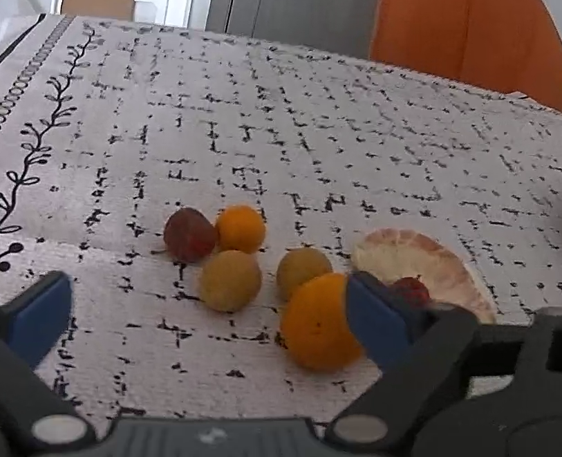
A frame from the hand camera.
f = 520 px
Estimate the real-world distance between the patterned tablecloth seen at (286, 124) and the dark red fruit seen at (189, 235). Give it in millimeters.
Approx. 174 mm.
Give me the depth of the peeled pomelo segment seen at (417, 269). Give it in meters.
Approx. 0.262 m.
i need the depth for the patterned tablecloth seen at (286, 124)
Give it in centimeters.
Approx. 37.9 cm.
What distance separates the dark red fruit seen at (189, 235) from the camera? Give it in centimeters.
Approx. 23.1 cm.
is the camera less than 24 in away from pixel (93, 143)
Yes.
